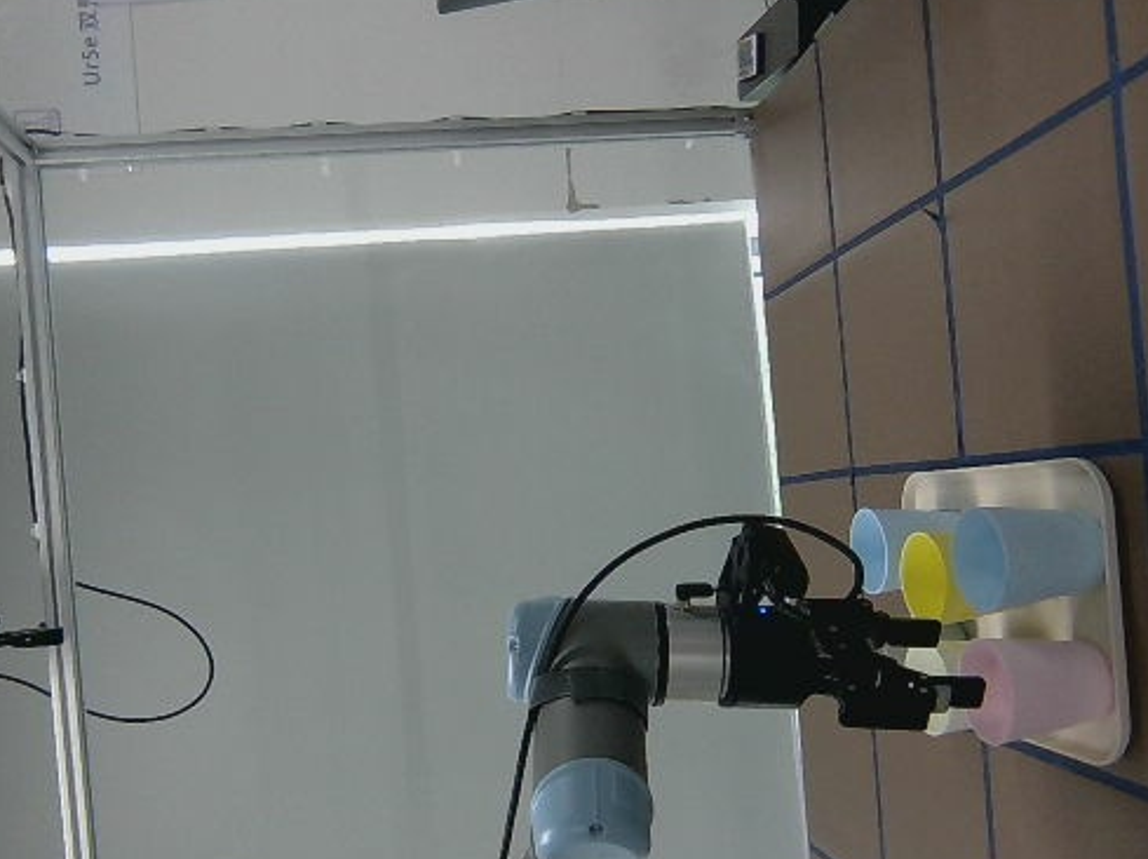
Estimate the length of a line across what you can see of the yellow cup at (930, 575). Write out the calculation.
True size ≈ 7.4 cm
Endpoints: (917, 534), (945, 624)
Apparent size = √((945 - 917)² + (624 - 534)²) = 94 px
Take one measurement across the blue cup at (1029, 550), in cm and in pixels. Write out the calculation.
True size ≈ 6.4 cm
Endpoints: (1029, 510), (1029, 602)
Apparent size = 602 - 510 = 92 px
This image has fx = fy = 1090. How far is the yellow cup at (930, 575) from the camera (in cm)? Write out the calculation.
Distance from the camera = focal length · true size / apparent size = 1090 · 7.4 / 94 = 85.8 cm
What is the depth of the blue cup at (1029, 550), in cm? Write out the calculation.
Distance from the camera = focal length · true size / apparent size = 1090 · 6.4 / 92 = 75.8 cm
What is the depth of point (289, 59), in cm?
249.5
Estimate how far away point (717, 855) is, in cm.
242.6
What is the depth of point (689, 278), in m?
2.529
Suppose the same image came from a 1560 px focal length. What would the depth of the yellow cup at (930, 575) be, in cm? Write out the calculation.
Distance from the camera = focal length · true size / apparent size = 1560 · 7.4 / 94 = 122.8 cm
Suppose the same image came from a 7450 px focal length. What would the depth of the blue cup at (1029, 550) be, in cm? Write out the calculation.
Distance from the camera = focal length · true size / apparent size = 7450 · 6.4 / 92 = 518.3 cm
